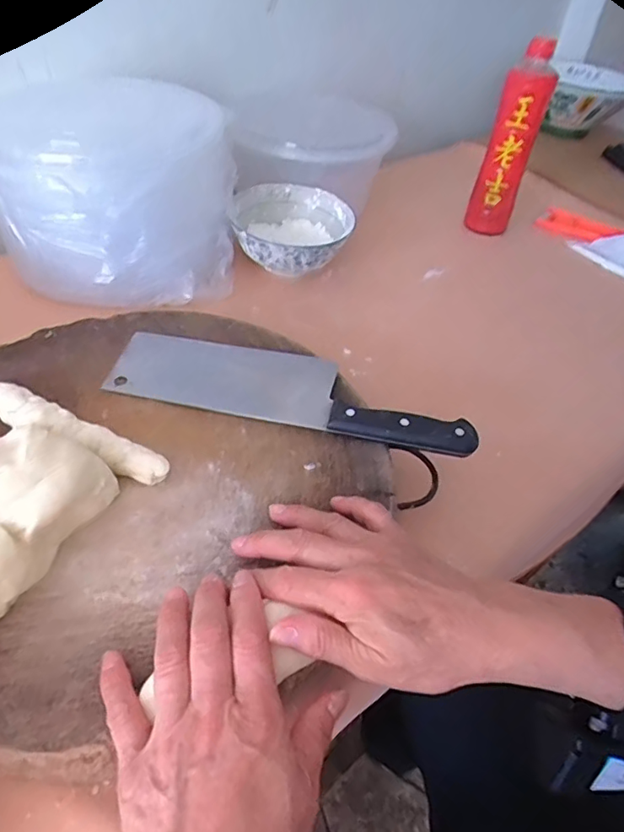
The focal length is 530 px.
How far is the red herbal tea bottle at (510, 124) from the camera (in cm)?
70.2
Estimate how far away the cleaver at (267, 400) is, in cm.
43.2
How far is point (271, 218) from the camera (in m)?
0.610
